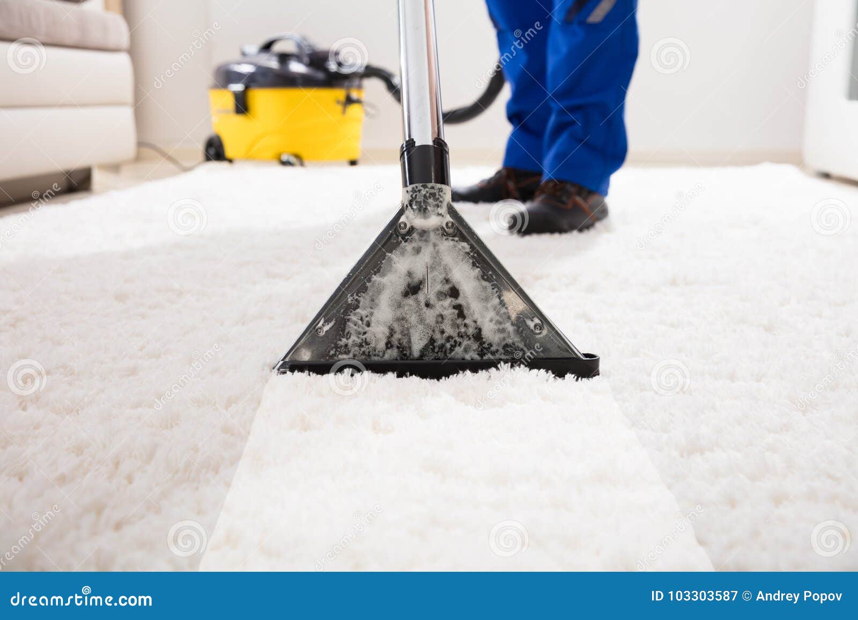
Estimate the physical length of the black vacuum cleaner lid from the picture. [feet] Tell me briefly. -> My estimate is 1.2ft.
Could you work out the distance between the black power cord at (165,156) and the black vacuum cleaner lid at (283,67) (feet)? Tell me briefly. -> Close to 2.0ft.
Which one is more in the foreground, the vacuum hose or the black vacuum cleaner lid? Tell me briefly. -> The nearer one is the vacuum hose.
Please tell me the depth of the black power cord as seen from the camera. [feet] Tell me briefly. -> Somewhere near 10.4ft.
